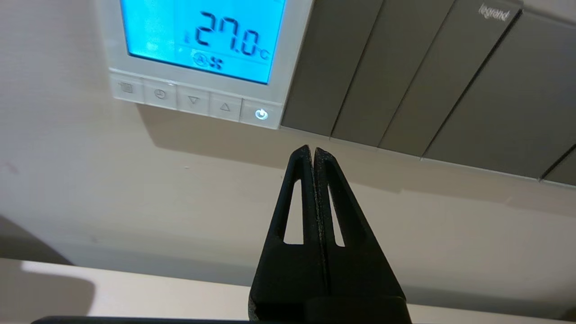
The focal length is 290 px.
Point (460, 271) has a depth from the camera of 30.0 cm.
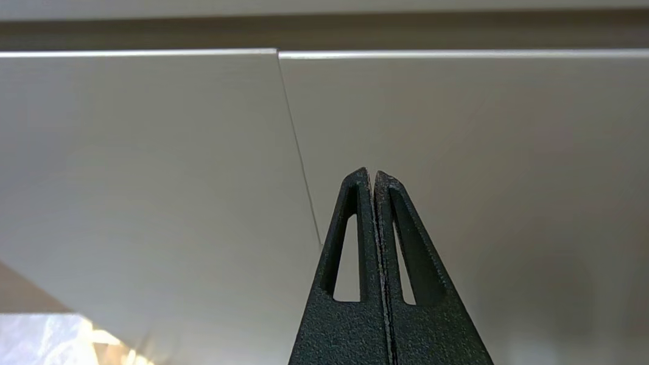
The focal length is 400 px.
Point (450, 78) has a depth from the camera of 25.9 cm.
